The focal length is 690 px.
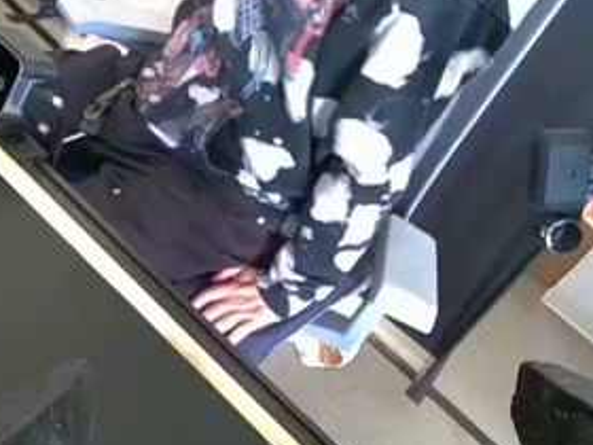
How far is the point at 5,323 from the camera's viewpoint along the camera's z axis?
0.951ft

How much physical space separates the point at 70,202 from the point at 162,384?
135 millimetres

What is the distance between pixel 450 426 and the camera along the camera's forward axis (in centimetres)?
206.8

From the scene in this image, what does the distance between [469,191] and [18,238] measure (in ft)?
6.492

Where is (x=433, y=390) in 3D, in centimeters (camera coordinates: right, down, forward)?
(42.6, 53.2, 216.2)

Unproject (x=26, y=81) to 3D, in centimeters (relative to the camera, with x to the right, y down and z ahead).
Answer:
(-15.9, -8.2, 39.7)

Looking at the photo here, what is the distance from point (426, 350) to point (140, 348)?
198.8 centimetres

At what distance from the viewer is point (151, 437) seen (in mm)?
287

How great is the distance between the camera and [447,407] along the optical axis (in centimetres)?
214.0

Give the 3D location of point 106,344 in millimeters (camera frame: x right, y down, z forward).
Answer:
(-90, 58, 316)

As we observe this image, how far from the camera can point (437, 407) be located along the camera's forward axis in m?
2.106

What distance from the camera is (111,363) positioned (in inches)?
12.17

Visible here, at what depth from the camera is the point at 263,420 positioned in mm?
338

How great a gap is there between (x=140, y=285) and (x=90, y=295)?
0.036 meters

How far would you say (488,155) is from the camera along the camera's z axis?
2175 mm

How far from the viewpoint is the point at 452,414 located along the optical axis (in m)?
2.135
